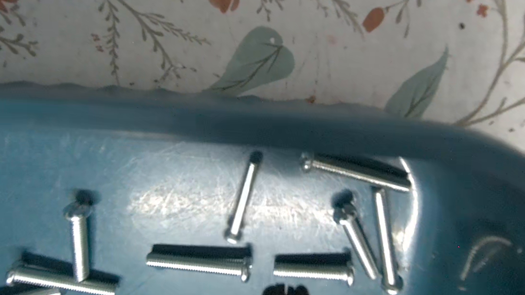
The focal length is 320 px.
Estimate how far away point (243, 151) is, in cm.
12.4
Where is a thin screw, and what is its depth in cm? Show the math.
Pixel: (326, 164)
Edges: (301, 160), (410, 183)
Size in the image = √((410 − 301)² + (183 − 160)²) = 111 px
Real size ≈ 4.4 cm
Depth = focal length × real size ÷ size in the image = 320 × 4.4 ÷ 111 = 12.7 cm
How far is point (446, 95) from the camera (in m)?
0.121
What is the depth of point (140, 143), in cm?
12.4
